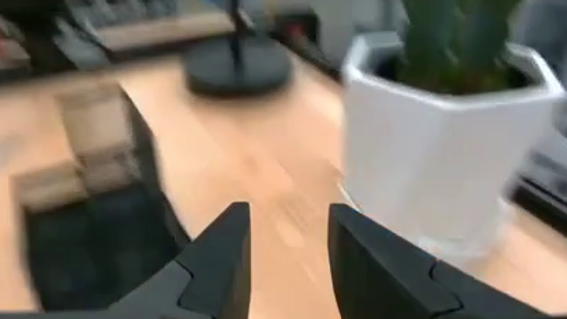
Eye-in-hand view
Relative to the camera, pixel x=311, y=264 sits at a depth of 13.6 inches.
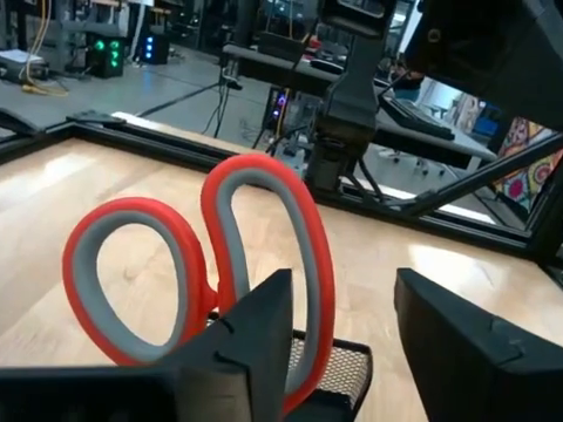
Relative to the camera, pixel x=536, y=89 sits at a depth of 4.0 inches.
